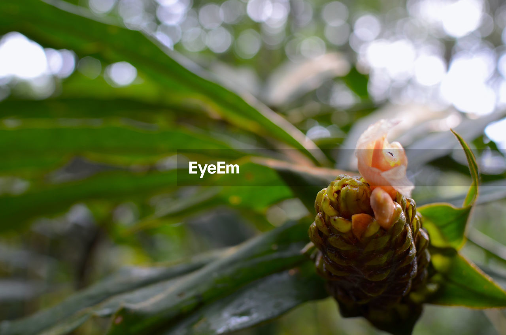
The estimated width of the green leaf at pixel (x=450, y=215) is 2.4 cm.
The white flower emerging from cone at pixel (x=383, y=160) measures 2.1 cm across.
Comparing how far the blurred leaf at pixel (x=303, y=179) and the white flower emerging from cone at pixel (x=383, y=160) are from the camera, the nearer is the white flower emerging from cone.
